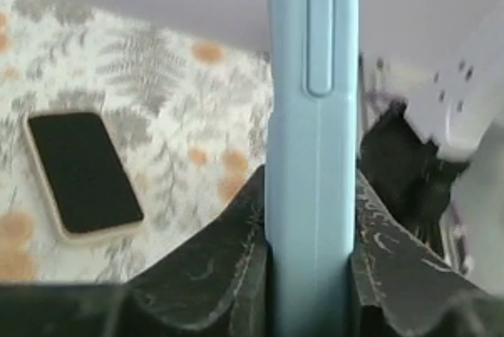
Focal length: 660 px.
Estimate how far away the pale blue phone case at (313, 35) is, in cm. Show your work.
Real size ≈ 1.2 cm
Endpoints: (271, 35), (356, 36)
Apparent size = √((356 - 271)² + (36 - 35)²) = 85 px
Distance from the camera = focal length · real size / apparent size = 660 · 1.2 / 85 = 9.3 cm
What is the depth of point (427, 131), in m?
0.545
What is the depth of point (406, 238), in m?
0.099
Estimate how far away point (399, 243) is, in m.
0.097
